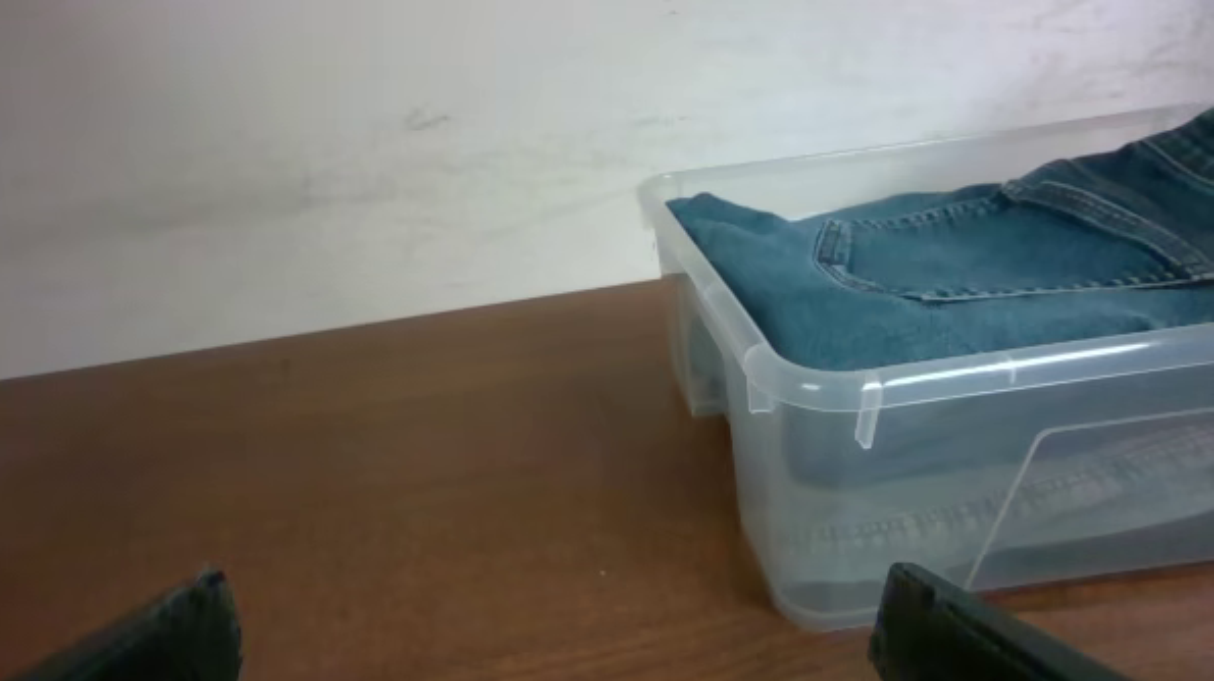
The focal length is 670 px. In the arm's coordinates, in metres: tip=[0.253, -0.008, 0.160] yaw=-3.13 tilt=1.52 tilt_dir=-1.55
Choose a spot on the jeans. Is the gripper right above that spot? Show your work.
Jeans: pixel (970, 253)
Where the gripper would land: below the picture
Offset right in the picture ≈ 0.212 m
Offset up in the picture ≈ 0.273 m
Picture right, in the arm's axes = (cos(yaw), sin(yaw)) = (cos(-3.13), sin(-3.13)) = (-1.000, -0.012)
Picture up, in the arm's axes = (-sin(yaw), cos(yaw)) = (0.012, -1.000)
Move = offset right × picture right + offset up × picture up = 0.212 × (-1.000, -0.012) + 0.273 × (0.012, -1.000) = (-0.209, -0.276) m
Target = tip + move = (0.253, -0.008) + (-0.209, -0.276) = (0.044, -0.284) m
Length of the move = √((-0.209)² + (-0.276)²) = 0.346 m
Lined up (within 0.02 m)? 0.346 ≥ 0.02, so no
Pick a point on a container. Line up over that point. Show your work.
Container: pixel (868, 394)
Where the gripper would land: below the picture
Offset right in the picture ≈ 0.091 m
Offset up in the picture ≈ 0.111 m
Picture right, in the arm's axes = (cos(yaw), sin(yaw)) = (cos(-3.13), sin(-3.13)) = (-1.000, -0.012)
Picture up, in the arm's axes = (-sin(yaw), cos(yaw)) = (0.012, -1.000)
Move = offset right × picture right + offset up × picture up = 0.091 × (-1.000, -0.012) + 0.111 × (0.012, -1.000) = (-0.090, -0.112) m
Target = tip + move = (0.253, -0.008) + (-0.090, -0.112) = (0.163, -0.120) m
Length of the move = √((-0.090)² + (-0.112)²) = 0.144 m
Lined up to begin with (within 0.02 m)? 0.144 ≥ 0.02, so no
